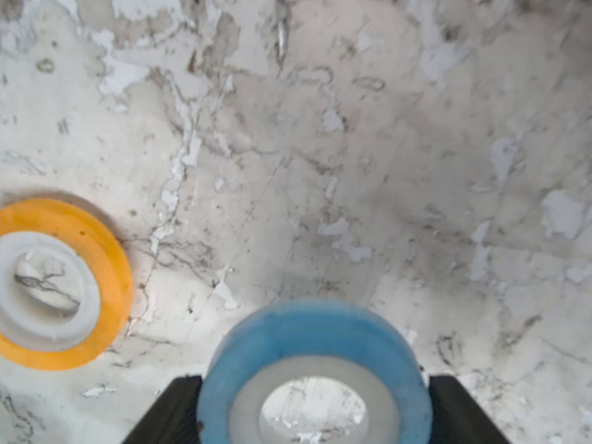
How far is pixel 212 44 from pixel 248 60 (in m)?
0.01

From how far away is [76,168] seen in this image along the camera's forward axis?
4.81 inches

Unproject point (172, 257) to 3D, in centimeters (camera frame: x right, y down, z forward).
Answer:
(-4.0, 1.0, 13.2)

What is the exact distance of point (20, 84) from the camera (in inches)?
4.48

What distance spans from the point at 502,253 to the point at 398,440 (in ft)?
0.22

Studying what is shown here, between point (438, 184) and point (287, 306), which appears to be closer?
point (287, 306)

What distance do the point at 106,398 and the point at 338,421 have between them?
3.39 inches

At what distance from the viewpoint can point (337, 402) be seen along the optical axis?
14.9 cm

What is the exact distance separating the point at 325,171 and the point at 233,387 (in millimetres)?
62

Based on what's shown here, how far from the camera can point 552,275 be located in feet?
0.42

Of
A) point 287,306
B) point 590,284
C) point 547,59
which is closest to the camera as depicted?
point 287,306

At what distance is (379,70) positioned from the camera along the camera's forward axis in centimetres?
10.8

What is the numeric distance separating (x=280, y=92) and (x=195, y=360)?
9.3 cm

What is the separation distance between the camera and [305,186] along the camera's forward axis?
4.78 inches

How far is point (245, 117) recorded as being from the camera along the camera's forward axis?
0.12 meters

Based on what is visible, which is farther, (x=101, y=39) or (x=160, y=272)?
(x=160, y=272)

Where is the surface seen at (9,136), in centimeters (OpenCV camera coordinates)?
(-8.7, -2.5, 11.9)

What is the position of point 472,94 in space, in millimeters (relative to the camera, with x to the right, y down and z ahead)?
(51, -35, 110)

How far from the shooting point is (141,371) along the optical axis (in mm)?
148

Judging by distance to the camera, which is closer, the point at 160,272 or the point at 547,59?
the point at 547,59

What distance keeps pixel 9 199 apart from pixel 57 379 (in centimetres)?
6.5

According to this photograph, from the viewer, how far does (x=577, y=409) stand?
14.7 centimetres

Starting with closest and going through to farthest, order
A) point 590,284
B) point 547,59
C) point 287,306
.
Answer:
point 287,306
point 547,59
point 590,284
